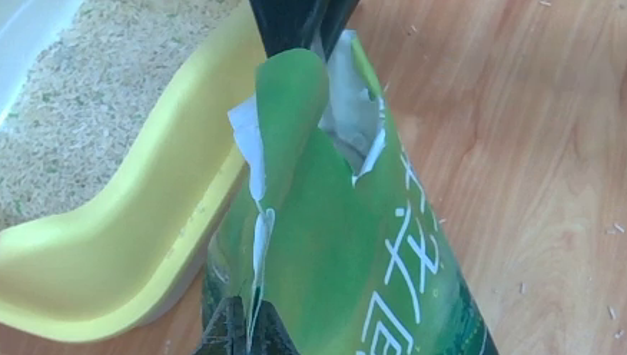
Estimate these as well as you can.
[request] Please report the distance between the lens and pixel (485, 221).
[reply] approx. 43.1 cm
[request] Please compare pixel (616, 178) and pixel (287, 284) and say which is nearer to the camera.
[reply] pixel (287, 284)
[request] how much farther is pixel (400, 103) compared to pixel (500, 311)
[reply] approx. 7.4 cm
